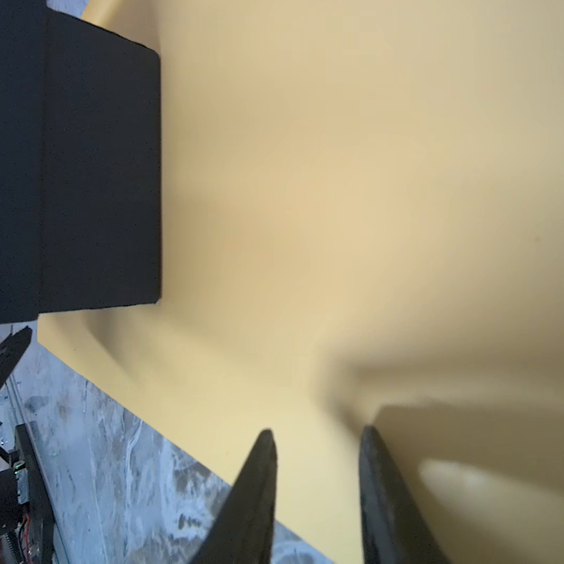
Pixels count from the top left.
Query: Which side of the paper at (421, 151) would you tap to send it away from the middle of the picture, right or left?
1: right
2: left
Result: 2
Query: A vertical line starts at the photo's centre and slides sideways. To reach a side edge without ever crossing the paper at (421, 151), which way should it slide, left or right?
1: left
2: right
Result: 1
